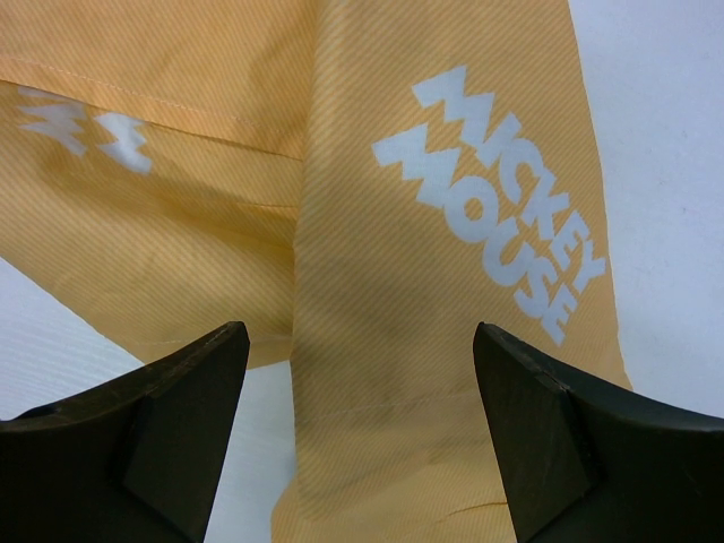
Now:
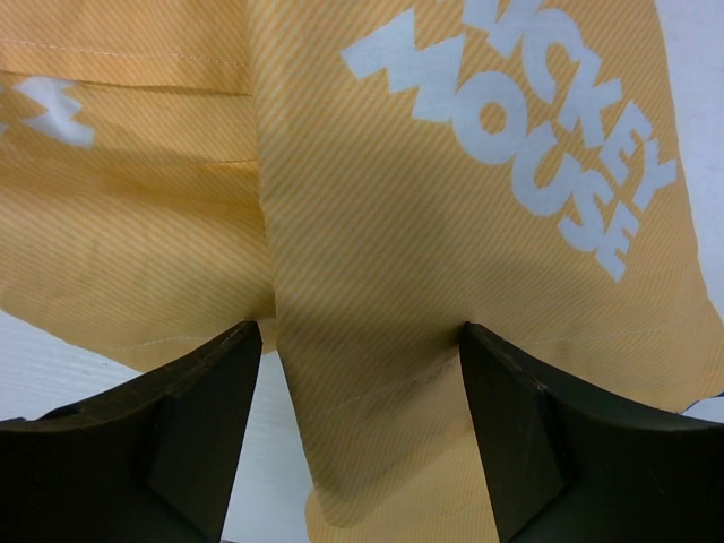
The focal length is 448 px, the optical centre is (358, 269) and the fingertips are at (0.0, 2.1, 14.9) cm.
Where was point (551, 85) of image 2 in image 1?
[518, 191]
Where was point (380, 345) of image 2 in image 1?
[369, 370]
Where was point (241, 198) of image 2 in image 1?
[263, 235]
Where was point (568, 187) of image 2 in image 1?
[524, 267]
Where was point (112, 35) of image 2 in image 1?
[184, 93]
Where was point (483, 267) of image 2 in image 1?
[456, 319]
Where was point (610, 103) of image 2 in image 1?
[560, 209]
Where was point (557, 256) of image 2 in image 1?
[512, 318]
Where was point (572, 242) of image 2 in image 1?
[524, 309]
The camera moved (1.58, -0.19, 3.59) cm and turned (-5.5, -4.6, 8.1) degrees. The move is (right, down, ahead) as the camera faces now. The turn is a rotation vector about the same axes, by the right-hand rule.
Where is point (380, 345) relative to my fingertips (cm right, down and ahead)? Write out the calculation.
In image 1: (369, 370)
Lens distortion: small
Corrected for the turn = (369, 370) rotated by (5.5, 4.6, -8.1) degrees = (416, 321)
Shift in x = 416 - 380 = 36 px
Pixels from centre = 416 - 358 = 58 px
Depth = (focal length * move right - pixels from centre * move ahead) / shift = (448 * 1.58 - 58 * 3.59) / 36 = (707.84 - 208.22) / 36 = 499.62 / 36 = 13.9 cm
Right of the camera = (x - centre x) * depth / focal length = (380 - 358) * 13.9 / 448 = 0.7 cm
Down from the camera = (y - centre y) * depth / focal length = (345 - 269) * 13.9 / 448 = 2.4 cm
From the fingertips = (right, down, depth) - fingertips = (0.7, 2.4, 13.9) - (0.0, 2.1, 14.9) = (0.7, 0.3, -1.0) cm
Is that point where the fingertips would close? yes
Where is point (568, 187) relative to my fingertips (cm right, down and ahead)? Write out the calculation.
In image 1: (524, 267)
Lens distortion: small
Corrected for the turn = (524, 267) rotated by (5.5, 4.6, -8.1) degrees = (562, 196)
Shift in y = 196 - 187 = 9 px, too small to triangulate
Depth: about 13.7 cm
Right of the camera = (x - centre x) * depth / focal length = (568 - 358) * 13.7 / 448 = 6.4 cm
Down from the camera = (y - centre y) * depth / focal length = (187 - 269) * 13.7 / 448 = -2.5 cm
From the fingertips = (right, down, depth) - fingertips = (6.4, -2.5, 13.7) - (0.0, 2.1, 14.9) = (6.4, -4.6, -1.2) cm
Is that point where the fingertips would close? no
